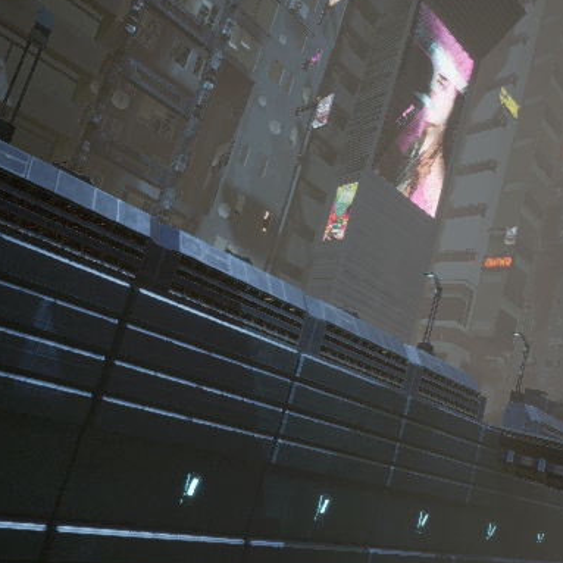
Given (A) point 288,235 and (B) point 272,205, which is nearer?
(B) point 272,205

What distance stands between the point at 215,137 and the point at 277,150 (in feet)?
14.2

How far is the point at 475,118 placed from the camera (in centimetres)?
6622

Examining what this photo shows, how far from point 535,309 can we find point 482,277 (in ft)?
66.7

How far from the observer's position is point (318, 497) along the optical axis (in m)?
15.8

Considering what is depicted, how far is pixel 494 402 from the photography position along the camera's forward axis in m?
71.6

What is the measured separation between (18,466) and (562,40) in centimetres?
7860

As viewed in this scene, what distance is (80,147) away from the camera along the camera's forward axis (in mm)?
20846

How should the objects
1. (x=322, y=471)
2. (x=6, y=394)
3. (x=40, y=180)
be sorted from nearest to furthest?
1. (x=6, y=394)
2. (x=40, y=180)
3. (x=322, y=471)

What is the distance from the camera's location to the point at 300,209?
3404 centimetres

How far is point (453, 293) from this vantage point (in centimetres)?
5879

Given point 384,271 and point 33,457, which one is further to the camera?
point 384,271

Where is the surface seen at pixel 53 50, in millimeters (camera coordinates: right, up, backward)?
(-9446, 9426, -19469)

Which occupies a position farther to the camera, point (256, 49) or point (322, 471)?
point (256, 49)

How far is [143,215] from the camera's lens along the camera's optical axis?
41.9 feet

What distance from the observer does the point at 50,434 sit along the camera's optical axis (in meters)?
10.4

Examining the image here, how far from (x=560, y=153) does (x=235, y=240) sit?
227 feet

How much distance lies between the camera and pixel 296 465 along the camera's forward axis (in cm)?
1489

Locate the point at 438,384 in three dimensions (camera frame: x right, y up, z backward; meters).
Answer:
(6.72, -4.53, -20.68)

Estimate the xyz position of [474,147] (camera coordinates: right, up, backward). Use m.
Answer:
(24.40, 16.83, -64.45)

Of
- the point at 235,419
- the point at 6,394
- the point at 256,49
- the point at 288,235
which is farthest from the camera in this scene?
the point at 288,235

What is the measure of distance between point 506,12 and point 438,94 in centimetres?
732

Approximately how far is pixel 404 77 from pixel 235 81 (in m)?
27.3
